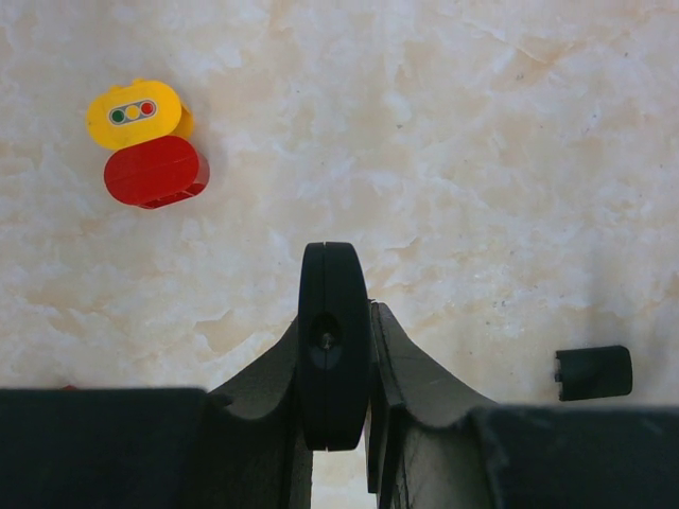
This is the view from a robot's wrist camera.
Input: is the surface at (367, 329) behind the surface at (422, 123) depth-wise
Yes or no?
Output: No.
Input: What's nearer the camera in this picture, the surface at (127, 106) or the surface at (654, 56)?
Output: The surface at (127, 106).
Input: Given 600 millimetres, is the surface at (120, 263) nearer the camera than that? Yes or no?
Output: Yes.
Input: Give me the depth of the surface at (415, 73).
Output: 343 millimetres.
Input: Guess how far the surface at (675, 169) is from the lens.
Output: 352 millimetres.
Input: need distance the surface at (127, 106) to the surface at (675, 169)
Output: 408 millimetres.
